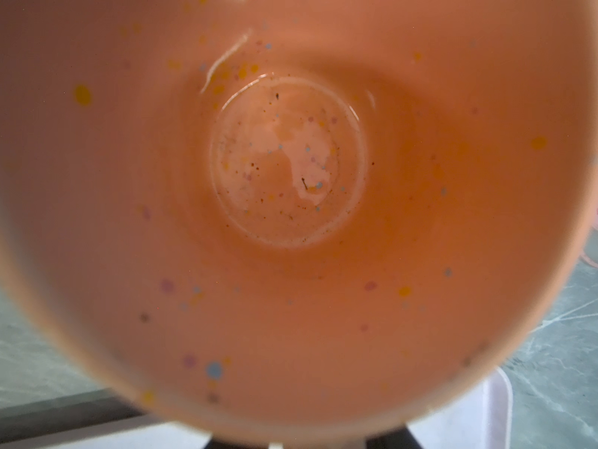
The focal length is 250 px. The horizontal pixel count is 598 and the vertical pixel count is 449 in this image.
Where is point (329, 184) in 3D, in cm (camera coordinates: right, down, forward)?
(1.4, -1.7, 11.2)

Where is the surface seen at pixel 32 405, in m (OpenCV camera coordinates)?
(-0.136, 0.087, 0.138)

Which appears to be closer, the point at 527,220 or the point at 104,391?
the point at 527,220

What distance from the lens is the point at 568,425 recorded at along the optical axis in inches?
7.13

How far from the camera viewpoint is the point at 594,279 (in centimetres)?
16.2

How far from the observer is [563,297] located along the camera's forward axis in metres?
0.161

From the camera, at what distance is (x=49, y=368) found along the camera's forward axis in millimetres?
136

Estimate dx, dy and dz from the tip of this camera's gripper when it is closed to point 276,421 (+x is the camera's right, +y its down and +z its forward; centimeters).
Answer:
(-0.9, -2.1, -5.7)

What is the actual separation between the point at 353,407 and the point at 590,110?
5.8 cm

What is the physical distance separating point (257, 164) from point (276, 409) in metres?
0.085

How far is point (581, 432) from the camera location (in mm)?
184

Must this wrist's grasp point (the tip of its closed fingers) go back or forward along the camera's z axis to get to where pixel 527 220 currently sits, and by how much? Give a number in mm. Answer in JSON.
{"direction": "back", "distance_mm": 52}

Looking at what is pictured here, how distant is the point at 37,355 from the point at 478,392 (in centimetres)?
25.7

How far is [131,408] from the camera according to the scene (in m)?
0.143

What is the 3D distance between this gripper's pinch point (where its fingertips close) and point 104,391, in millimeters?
123

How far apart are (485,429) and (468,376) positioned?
0.196m

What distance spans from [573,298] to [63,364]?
31.1 centimetres

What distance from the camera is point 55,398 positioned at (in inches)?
5.46

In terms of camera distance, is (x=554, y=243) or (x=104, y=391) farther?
(x=104, y=391)

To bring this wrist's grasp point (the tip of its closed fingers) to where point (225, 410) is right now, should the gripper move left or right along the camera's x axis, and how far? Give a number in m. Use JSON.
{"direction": "left", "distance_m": 0.017}

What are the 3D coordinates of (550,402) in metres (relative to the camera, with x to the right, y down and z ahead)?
(0.186, 0.122, 0.175)

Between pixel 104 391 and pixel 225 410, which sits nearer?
pixel 225 410

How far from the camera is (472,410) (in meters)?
0.165

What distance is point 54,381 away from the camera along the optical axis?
0.450 feet
